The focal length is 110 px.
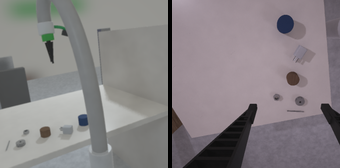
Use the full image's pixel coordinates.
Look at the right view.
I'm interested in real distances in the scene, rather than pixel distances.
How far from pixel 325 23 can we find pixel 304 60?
0.144 meters

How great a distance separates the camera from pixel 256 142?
1.500 metres

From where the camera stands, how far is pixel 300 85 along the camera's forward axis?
0.452 m

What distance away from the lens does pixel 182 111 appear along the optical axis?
0.603m

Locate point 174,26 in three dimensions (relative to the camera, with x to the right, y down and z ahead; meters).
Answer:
(-0.283, -0.207, 0.448)

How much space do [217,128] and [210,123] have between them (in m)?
0.041

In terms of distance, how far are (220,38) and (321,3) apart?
0.374m

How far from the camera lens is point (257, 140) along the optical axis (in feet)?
4.859

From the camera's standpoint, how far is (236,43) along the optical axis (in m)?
0.430

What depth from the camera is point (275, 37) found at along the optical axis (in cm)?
39.4

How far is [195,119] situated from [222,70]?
29.6 cm

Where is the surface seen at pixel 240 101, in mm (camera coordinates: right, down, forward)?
(-59, 77, 531)

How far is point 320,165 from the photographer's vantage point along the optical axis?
151.0cm

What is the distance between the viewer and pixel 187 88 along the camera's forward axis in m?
0.546
